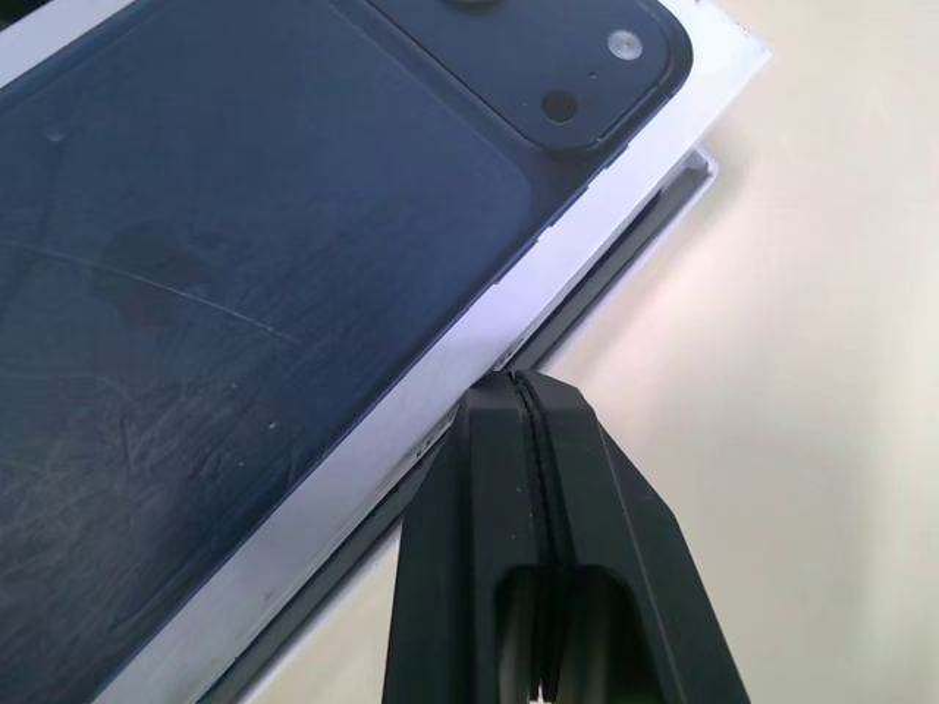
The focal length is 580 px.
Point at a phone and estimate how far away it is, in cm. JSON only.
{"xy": [258, 198], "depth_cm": 9.4}
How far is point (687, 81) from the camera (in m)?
0.107
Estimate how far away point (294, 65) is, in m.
0.100
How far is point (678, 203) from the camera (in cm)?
12.5
